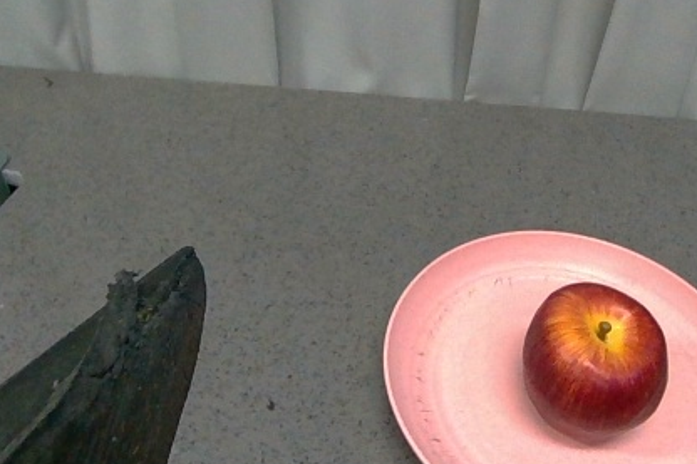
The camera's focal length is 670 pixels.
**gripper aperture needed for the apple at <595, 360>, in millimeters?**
76mm

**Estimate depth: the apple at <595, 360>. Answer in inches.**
13.6in

